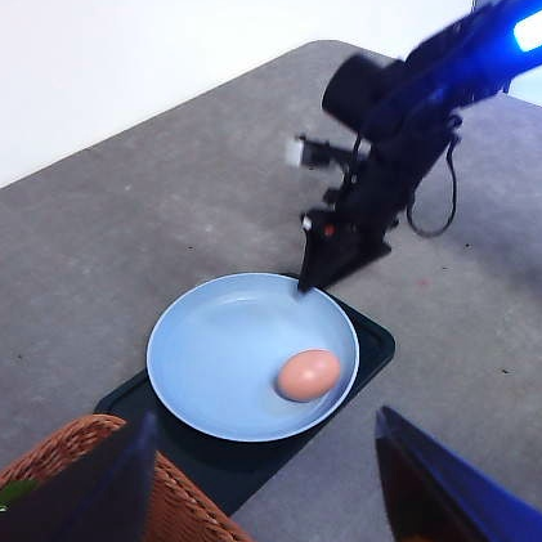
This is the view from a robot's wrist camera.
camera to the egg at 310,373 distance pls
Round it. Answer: 54 centimetres.
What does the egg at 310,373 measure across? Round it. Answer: 4 centimetres.
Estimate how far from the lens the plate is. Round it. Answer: 60 centimetres.
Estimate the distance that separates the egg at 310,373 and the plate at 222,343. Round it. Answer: 11 centimetres.
